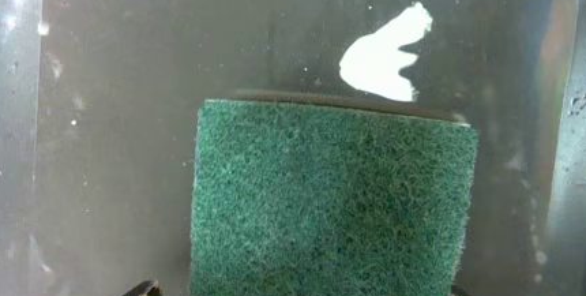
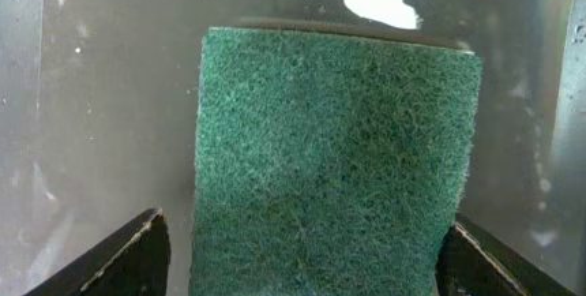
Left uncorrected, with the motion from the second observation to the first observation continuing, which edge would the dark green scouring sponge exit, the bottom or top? bottom
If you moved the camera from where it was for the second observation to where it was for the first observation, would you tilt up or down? up
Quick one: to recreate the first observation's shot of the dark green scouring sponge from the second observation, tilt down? no
